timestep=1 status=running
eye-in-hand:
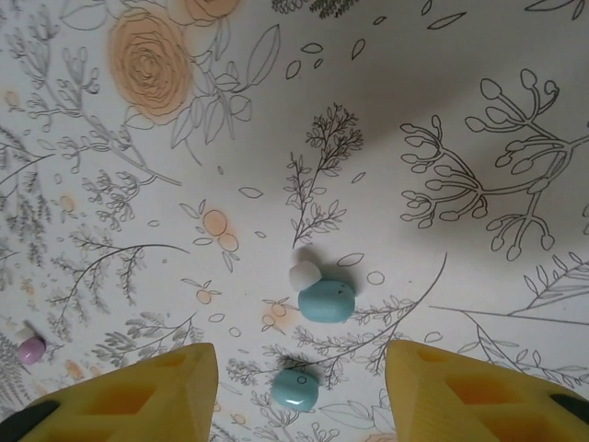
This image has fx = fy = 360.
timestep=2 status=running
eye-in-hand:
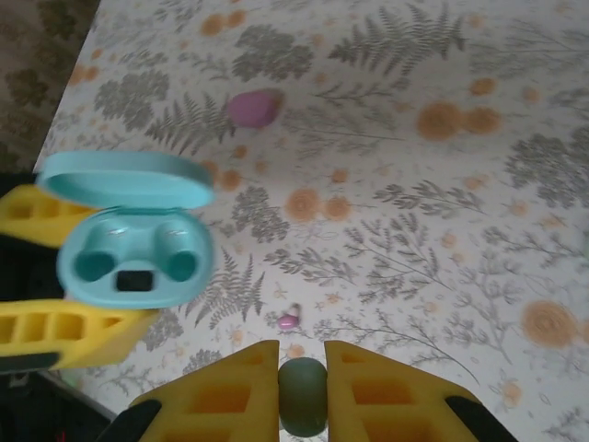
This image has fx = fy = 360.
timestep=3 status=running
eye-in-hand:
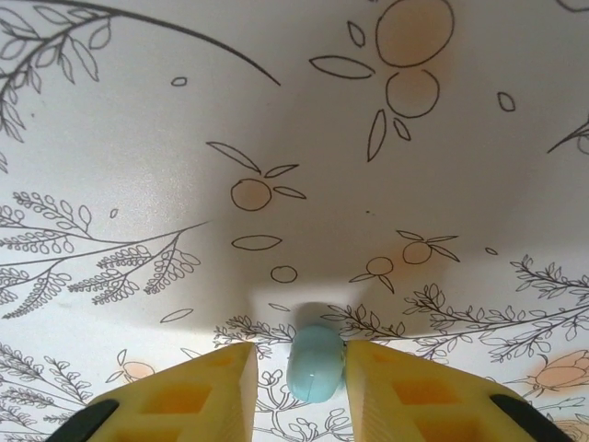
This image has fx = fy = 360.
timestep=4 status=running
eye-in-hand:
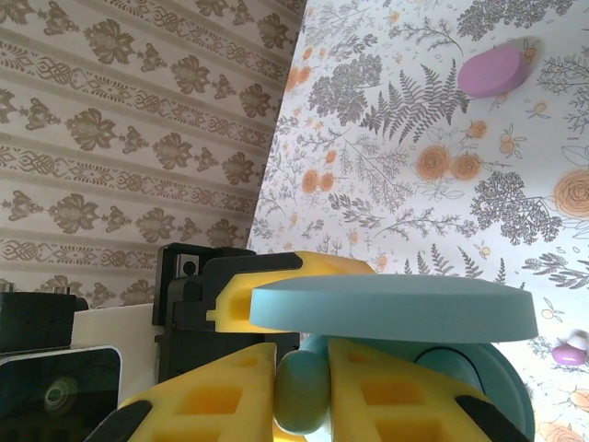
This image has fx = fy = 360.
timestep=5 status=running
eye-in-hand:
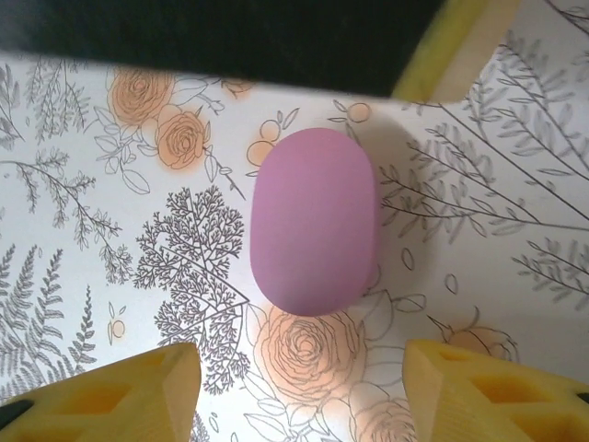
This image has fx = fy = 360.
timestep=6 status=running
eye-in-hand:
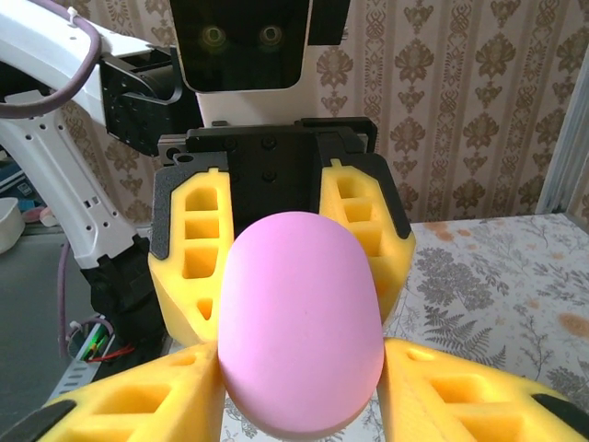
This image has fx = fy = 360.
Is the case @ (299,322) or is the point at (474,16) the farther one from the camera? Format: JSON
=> {"value": "point at (474,16)"}
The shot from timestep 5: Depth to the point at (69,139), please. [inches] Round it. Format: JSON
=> {"value_in": 8}
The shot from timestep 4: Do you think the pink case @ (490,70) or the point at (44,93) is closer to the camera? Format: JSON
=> {"value": "pink case @ (490,70)"}
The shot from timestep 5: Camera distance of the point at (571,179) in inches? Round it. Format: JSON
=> {"value_in": 4}
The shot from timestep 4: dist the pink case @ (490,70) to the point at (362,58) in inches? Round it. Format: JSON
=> {"value_in": 9}
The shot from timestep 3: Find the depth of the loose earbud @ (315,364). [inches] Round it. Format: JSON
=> {"value_in": 4}
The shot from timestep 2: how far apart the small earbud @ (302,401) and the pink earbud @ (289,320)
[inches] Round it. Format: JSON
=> {"value_in": 12}
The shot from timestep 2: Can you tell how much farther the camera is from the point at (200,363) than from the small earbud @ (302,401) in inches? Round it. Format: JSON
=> {"value_in": 13}
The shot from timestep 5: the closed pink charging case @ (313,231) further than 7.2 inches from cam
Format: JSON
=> {"value": false}
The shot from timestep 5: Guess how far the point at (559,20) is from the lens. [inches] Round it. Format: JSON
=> {"value_in": 5}
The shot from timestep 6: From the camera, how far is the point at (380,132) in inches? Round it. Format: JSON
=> {"value_in": 27}
